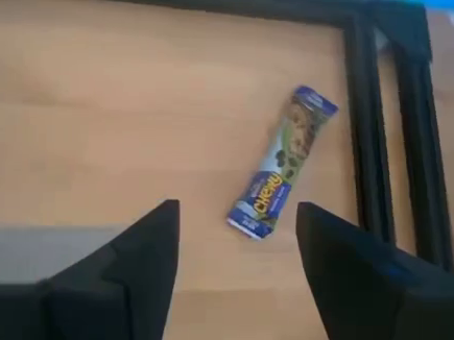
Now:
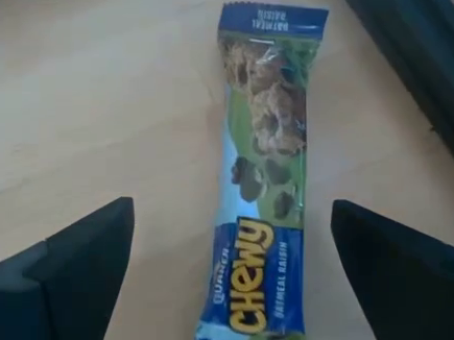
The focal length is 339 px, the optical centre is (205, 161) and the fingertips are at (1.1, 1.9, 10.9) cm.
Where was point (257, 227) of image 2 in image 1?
[277, 177]
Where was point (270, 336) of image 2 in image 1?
[264, 217]
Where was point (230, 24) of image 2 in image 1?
[298, 93]
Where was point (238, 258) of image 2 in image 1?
[266, 184]
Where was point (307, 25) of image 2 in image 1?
[328, 109]
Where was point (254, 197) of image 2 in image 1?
[280, 166]
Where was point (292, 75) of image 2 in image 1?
[314, 127]
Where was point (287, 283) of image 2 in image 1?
[279, 201]
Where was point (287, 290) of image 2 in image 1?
[278, 203]
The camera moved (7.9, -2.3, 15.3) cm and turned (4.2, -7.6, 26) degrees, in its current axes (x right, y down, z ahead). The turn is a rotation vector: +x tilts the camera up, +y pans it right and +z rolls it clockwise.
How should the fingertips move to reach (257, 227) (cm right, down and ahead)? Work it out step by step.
In image 1: (277, 177)
Lens distortion: small
Corrected for the turn = (277, 177) rotated by (-4.2, 7.6, -26) degrees = (330, 157)
Parallax in x = 330 - 257 = 73 px
Pixels from centre = 330 - 205 = 125 px
Depth = (focal length * move right - pixels from centre * move ahead) / parallax = (339 * 7.9 - 125 * 15.3) / 73 = (2678.1 - 1912.5) / 73 = 765.6 / 73 = 10.5 cm
Right of the camera = (x - centre x) * depth / focal length = (257 - 205) * 10.5 / 339 = 1.6 cm
Down from the camera = (y - centre y) * depth / focal length = (227 - 161) * 10.5 / 339 = 2.0 cm
Offset = (right, down, depth) - fingertips = (1.6, 2.0, 10.5) - (1.1, 1.9, 10.9) = (0.5, 0.1, -0.4) cm
Would closing now pinch that exact spot? yes
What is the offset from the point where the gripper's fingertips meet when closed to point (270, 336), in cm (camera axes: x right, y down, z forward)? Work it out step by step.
In image 1: (264, 217)
Lens distortion: small
Corrected for the turn = (264, 217) rotated by (-4.2, 7.6, -26) degrees = (337, 201)
Parallax in y = 201 - 336 = -135 px
Pixels from centre = 201 - 161 = 40 px
Depth = (focal length * move down - pixels from centre * move ahead) / parallax = (339 * (-2.3) - 40 * 15.3) / (-135) = (-779.7 - 612) / (-135) = -1391.7 / (-135) = 10.3 cm
Right of the camera = (x - centre x) * depth / focal length = (270 - 205) * 10.3 / 339 = 2.0 cm
Down from the camera = (y - centre y) * depth / focal length = (336 - 161) * 10.3 / 339 = 5.3 cm
Offset = (right, down, depth) - fingertips = (2.0, 5.3, 10.3) - (1.1, 1.9, 10.9) = (0.9, 3.4, -0.6) cm
Would closing now pinch that exact spot? no
